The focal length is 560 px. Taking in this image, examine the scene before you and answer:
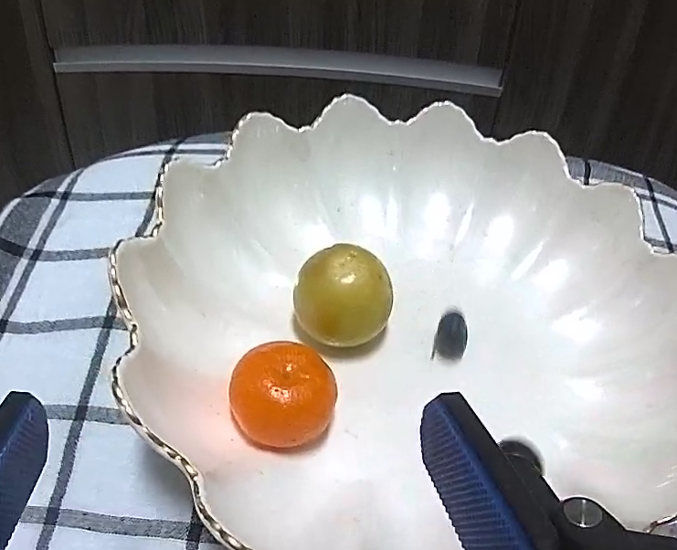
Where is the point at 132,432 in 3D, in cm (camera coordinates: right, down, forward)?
(-9.0, 7.2, 23.2)

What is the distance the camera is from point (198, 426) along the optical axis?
0.210 m

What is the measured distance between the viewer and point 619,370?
10.47 inches

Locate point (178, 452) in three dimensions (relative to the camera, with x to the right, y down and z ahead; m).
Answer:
(-0.050, 0.058, 0.171)

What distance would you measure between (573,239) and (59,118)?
0.673 metres

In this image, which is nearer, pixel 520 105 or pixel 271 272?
pixel 271 272

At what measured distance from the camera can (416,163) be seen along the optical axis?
334 millimetres

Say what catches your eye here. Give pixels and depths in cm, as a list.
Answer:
- dark berry [450,332]: 29.0 cm
- scalloped white bowl [587,269]: 30.2 cm
- yellow-green fruit [343,293]: 24.9 cm
- checked cloth [59,287]: 28.1 cm

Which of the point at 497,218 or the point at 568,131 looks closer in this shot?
the point at 497,218

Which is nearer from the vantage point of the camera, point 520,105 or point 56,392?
point 56,392

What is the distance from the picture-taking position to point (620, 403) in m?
0.252

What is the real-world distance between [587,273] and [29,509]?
30.7 cm

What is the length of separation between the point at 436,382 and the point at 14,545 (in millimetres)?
204

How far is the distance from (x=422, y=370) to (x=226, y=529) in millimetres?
147

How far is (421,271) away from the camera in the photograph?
1.049 feet

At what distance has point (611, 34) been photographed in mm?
614

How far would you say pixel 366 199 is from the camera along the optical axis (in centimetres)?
33.1

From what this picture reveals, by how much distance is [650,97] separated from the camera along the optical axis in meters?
0.675
